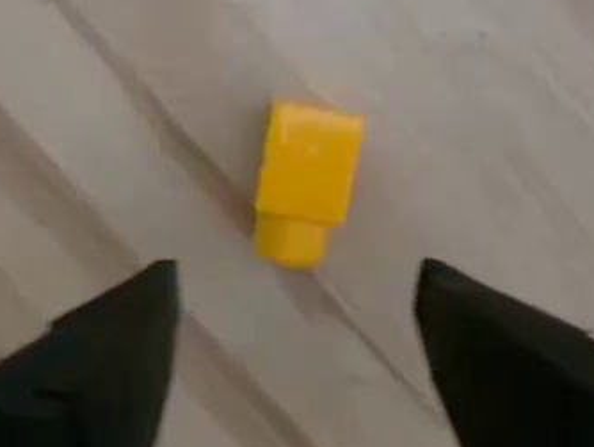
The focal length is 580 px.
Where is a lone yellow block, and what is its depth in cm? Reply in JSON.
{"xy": [305, 178], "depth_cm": 20.3}
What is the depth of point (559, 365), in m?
0.07
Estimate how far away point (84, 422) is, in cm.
5.9
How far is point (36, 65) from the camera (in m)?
0.23
